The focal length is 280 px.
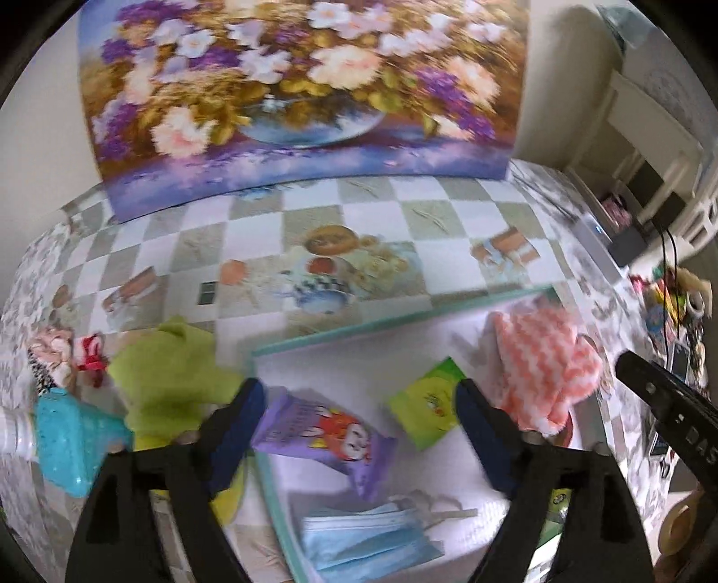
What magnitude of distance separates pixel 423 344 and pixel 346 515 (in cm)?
14.9

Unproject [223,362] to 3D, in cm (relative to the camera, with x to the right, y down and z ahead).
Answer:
(-11.5, 4.7, 21.4)

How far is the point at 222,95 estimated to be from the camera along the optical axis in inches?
8.23

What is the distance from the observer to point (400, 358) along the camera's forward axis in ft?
0.725

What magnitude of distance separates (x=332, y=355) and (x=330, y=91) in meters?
0.277

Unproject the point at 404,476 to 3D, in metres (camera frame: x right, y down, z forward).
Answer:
(0.035, 0.129, 0.179)

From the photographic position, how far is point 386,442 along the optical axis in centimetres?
18.2

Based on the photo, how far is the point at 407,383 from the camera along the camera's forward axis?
0.697 ft

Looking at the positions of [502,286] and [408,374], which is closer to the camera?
[408,374]

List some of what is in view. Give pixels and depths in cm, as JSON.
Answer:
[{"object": "purple tissue pack", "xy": [323, 437], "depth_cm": 15.3}, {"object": "cloth", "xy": [545, 359], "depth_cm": 17.9}]

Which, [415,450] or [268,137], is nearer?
[415,450]

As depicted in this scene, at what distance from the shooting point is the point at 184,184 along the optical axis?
27.7 centimetres

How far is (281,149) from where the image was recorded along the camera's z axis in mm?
276

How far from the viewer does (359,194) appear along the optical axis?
0.996ft

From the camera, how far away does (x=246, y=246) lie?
0.266m

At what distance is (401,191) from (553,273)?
0.213m

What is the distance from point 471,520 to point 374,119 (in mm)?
412
